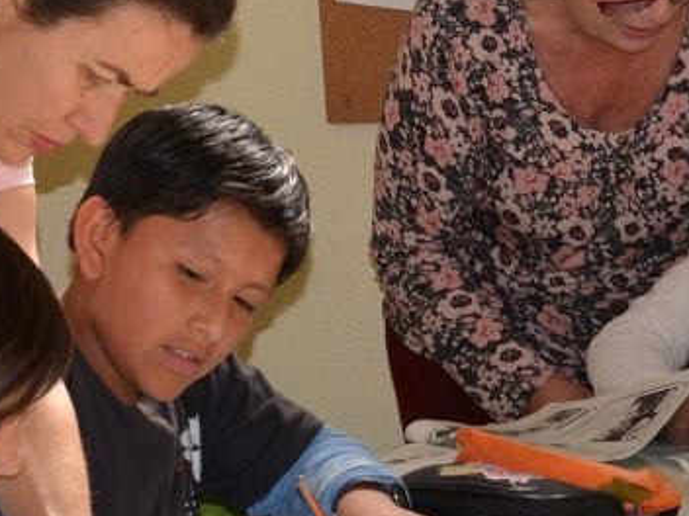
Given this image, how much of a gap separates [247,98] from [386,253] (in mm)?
978

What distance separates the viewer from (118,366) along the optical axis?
2.11 metres

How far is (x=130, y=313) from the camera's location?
209 cm

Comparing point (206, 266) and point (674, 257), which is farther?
point (674, 257)

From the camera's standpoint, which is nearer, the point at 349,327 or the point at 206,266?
the point at 206,266

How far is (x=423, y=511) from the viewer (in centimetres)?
215

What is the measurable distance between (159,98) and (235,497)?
1.60 metres

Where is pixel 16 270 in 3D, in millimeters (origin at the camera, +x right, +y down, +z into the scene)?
(-249, 10, 1642)

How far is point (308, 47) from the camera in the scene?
378 centimetres

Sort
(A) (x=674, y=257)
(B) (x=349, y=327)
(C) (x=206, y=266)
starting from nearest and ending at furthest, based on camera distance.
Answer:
1. (C) (x=206, y=266)
2. (A) (x=674, y=257)
3. (B) (x=349, y=327)

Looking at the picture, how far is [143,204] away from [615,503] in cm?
54

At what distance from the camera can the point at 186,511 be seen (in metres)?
2.25

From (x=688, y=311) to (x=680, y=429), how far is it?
0.23 m

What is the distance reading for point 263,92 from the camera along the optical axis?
381 centimetres

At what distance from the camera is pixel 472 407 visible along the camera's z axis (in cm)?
296

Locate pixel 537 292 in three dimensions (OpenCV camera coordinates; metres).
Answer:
(0.26, 0.05, 2.92)

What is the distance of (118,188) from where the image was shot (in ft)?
7.09

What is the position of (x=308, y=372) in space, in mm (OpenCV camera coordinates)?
(-64, 203, 3860)

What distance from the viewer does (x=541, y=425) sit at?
8.39 ft

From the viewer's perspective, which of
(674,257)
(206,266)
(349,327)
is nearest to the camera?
(206,266)

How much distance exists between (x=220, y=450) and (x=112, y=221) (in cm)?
33

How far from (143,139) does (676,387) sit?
0.70 metres
